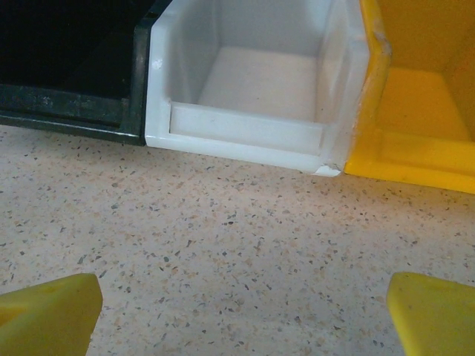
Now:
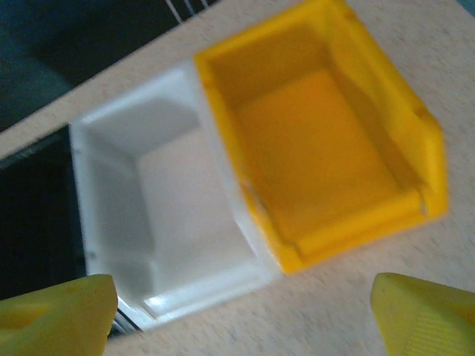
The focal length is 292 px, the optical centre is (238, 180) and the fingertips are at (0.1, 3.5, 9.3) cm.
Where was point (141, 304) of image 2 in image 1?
[170, 105]
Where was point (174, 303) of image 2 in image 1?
[204, 130]
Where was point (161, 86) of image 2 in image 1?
out of view
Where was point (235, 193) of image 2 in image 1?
[361, 38]
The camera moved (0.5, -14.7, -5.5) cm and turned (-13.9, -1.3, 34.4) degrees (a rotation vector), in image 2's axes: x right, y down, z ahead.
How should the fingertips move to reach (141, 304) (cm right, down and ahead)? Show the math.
In image 1: (170, 105)
Lens distortion: small
Without the rotation = (170, 105) rotated by (13.9, 1.3, -34.4) degrees = (118, 84)
Disparity in y = 84 - 304 = -220 px
Pixels from centre = 84 - 180 = -96 px
Depth = (focal length × move down - pixels from centre × move ahead) / disparity = (292 × (-14.7) - (-96) × (-5.5)) / (-220) = (-4292.4 - 528) / (-220) = -4820.4 / (-220) = 21.9 cm
Right of the camera ≈ -7.4 cm
Down from the camera ≈ 9.4 cm
Offset = (right, down, depth) - fingertips = (-7.4, 9.4, 21.9) - (0.1, 3.5, 9.3) = (-7.5, 5.9, 12.6) cm
Between the fingers? no
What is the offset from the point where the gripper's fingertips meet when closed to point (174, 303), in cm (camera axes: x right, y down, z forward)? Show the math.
In image 1: (204, 130)
Lens distortion: small
Without the rotation = (204, 130) rotated by (13.9, 1.3, -34.4) degrees = (163, 86)
Disparity in y = 86 - 303 = -217 px
Pixels from centre = 86 - 180 = -94 px
Depth = (focal length × move down - pixels from centre × move ahead) / disparity = (292 × (-14.7) - (-94) × (-5.5)) / (-217) = (-4292.4 - 517) / (-217) = -4809.4 / (-217) = 22.2 cm
Right of the camera = (x - centre x) × depth / focal length = (174 - 238) × 22.2 / 292 = -4.9 cm
Down from the camera = (y - centre y) × depth / focal length = (303 - 180) × 22.2 / 292 = 9.4 cm
Offset = (right, down, depth) - fingertips = (-4.9, 9.4, 22.2) - (0.1, 3.5, 9.3) = (-5.0, 5.9, 12.9) cm
Between the fingers? no
